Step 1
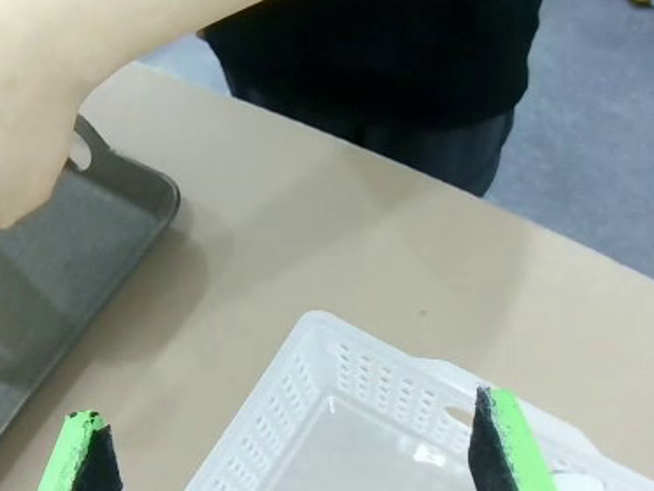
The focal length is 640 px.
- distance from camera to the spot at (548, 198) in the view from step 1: 1.470 meters
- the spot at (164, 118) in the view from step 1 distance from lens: 0.487 meters
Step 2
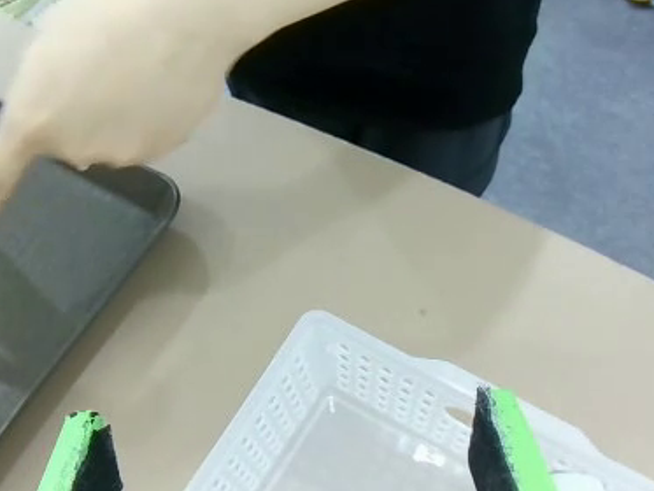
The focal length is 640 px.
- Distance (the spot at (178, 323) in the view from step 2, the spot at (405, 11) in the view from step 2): 0.291 meters
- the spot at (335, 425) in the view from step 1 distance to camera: 0.351 meters
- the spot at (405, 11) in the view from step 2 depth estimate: 0.474 meters
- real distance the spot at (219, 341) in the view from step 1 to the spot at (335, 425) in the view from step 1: 0.089 meters
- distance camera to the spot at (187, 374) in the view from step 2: 0.374 meters
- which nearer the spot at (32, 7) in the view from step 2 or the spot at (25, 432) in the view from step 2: the spot at (25, 432) in the view from step 2
